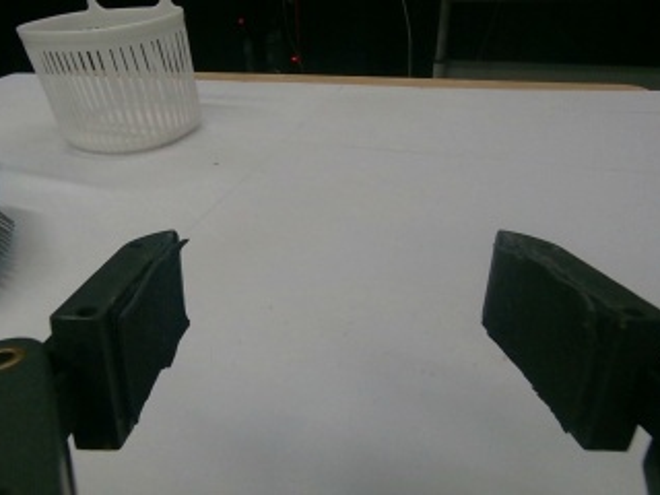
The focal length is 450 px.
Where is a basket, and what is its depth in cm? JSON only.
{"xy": [108, 56], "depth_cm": 31.3}
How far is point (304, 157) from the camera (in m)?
0.326
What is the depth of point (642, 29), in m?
1.338
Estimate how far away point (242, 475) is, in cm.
14.1
